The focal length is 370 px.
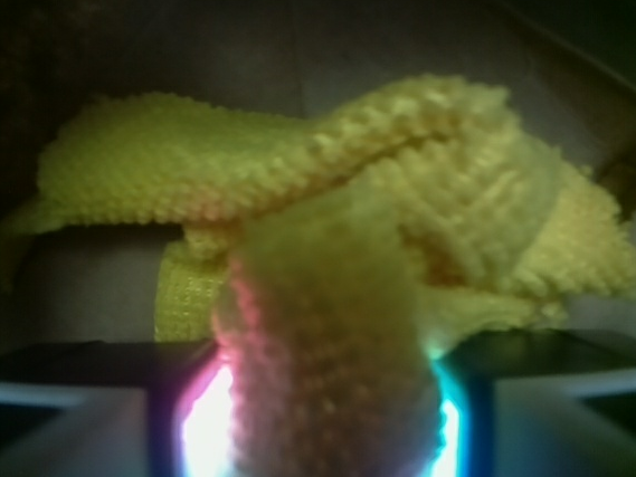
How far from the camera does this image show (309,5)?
6.5cm

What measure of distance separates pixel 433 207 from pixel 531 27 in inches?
1.62

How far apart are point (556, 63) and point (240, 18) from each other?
58mm

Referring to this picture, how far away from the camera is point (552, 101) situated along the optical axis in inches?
2.54

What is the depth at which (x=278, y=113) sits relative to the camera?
6.6 centimetres

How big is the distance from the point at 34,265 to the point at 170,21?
0.053 metres

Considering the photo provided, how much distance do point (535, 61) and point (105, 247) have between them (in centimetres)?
8.4

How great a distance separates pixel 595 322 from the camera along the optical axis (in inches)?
2.48

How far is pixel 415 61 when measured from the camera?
0.065m

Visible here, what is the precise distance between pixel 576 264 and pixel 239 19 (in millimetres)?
71

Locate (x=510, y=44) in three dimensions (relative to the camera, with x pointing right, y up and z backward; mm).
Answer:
(35, 35, -64)

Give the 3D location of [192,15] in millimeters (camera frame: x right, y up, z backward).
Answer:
(-23, 41, -64)

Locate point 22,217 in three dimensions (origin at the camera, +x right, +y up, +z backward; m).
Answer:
(-0.053, 0.004, -0.062)

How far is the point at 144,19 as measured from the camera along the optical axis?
6.3 centimetres

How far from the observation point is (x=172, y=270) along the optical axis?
0.061m

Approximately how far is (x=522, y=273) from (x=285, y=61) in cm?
5.4

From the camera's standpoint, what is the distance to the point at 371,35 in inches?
2.54

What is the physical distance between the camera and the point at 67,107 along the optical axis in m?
0.065
